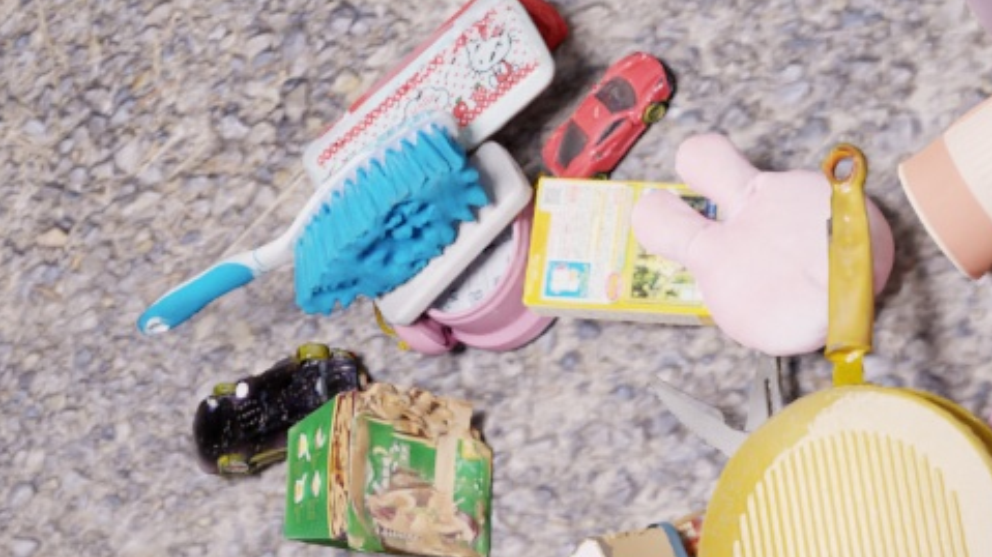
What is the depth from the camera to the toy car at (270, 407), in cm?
138.7
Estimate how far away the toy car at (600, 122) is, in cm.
129.1
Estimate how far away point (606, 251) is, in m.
1.211
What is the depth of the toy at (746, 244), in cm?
117.5
